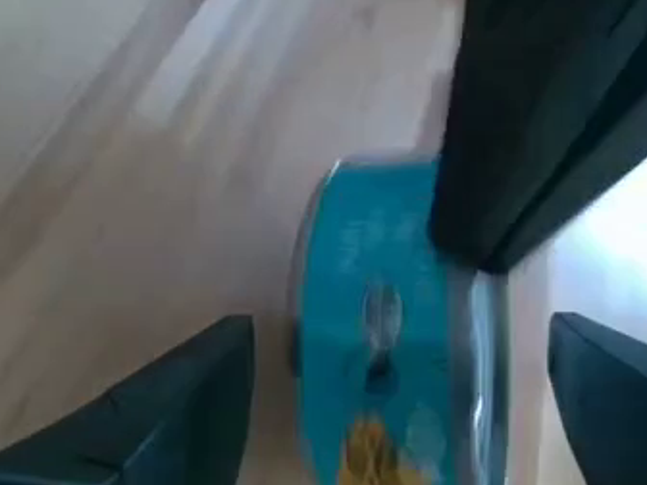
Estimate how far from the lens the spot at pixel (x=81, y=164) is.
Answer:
14.4 cm from the camera.
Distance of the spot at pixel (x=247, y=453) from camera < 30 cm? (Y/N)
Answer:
Y
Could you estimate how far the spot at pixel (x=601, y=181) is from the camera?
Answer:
I'd say 9.9 cm.
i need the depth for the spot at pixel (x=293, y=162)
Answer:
I'd estimate 18.7 cm.
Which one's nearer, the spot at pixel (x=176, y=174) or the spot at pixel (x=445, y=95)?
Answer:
the spot at pixel (x=176, y=174)
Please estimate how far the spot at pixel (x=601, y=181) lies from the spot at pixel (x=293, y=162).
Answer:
Somewhere around 10.4 cm.
